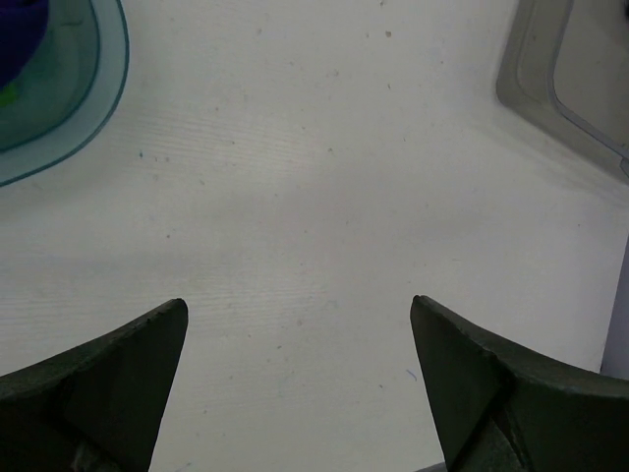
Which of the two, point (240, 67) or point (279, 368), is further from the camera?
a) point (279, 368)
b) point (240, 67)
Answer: a) point (279, 368)
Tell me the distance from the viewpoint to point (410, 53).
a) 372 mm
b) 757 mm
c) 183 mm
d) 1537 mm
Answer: a) 372 mm
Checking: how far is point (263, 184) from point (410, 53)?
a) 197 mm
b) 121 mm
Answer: a) 197 mm
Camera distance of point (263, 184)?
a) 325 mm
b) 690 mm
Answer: a) 325 mm
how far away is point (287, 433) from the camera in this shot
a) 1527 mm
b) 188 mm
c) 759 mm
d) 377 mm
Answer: d) 377 mm
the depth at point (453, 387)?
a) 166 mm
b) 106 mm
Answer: b) 106 mm
